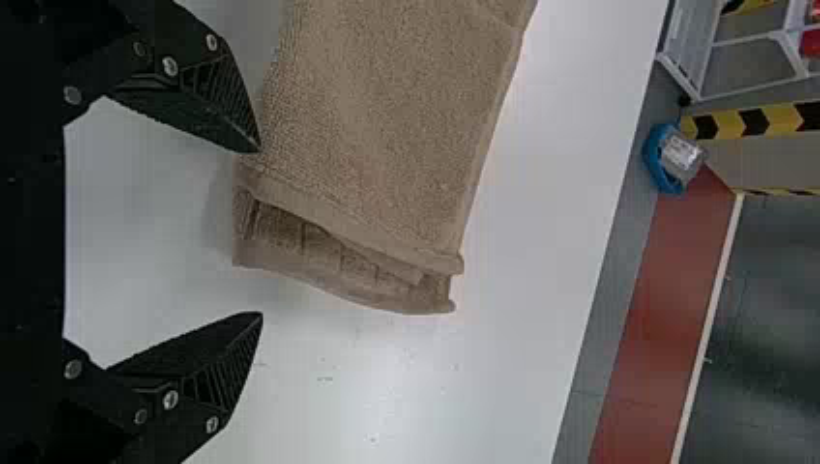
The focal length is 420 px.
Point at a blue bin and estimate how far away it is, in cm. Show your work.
Pixel: (656, 180)
Endpoints: (648, 136), (690, 181)
Span in the image = √((690 - 648)² + (181 - 136)²) = 62 px
Real span ≈ 28.7 cm
Distance = focal length × real span / span in the image = 420 × 28.7 / 62 = 194.4 cm
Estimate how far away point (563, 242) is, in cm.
40.4
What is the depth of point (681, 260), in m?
2.199
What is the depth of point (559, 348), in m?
0.415
